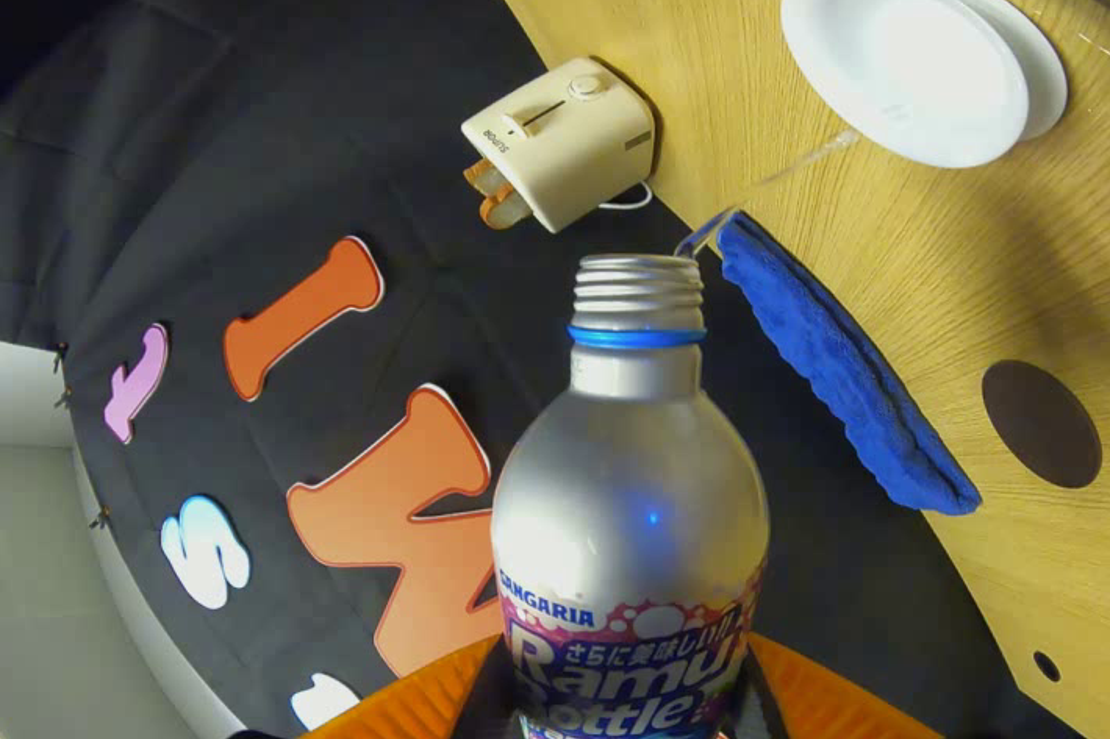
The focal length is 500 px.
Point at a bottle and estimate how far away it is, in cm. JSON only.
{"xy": [630, 494], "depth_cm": 8.7}
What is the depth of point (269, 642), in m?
0.564
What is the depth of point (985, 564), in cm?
39.8
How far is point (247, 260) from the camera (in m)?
0.574
